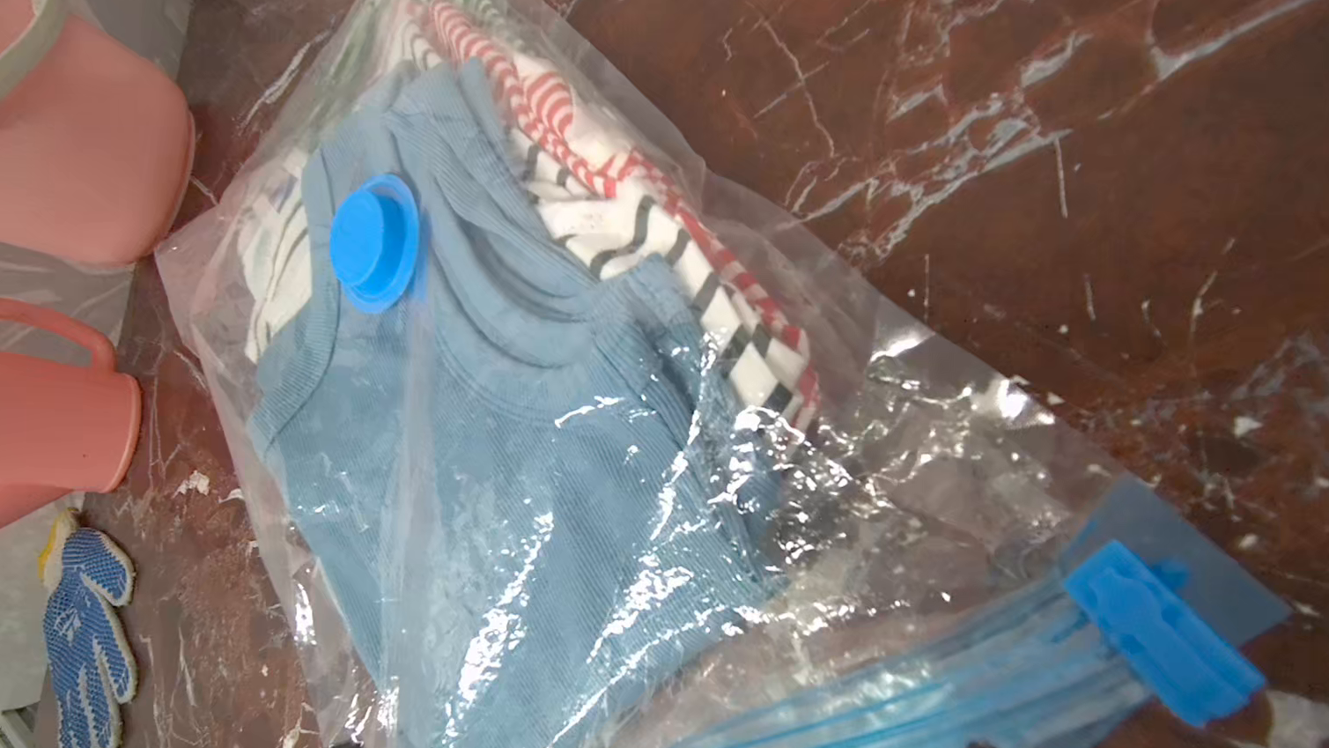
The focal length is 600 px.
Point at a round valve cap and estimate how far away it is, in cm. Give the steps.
Pixel: (374, 244)
Edges: (373, 175), (380, 314)
Apparent size = √((380 - 373)² + (314 - 175)²) = 139 px
True size ≈ 5.6 cm
Depth = focal length × true size / apparent size = 600 × 5.6 / 139 = 24.2 cm
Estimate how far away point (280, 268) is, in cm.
32.1
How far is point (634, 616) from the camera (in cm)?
18.5
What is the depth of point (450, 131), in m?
0.236
